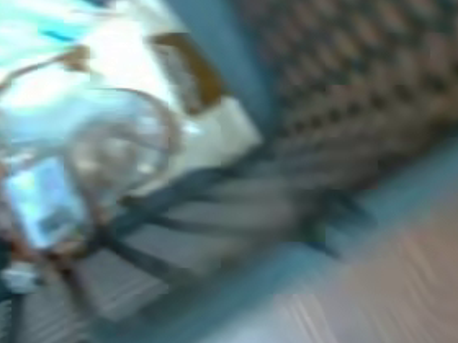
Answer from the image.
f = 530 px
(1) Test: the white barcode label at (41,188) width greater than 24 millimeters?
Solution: yes
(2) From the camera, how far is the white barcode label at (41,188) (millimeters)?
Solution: 372 millimeters
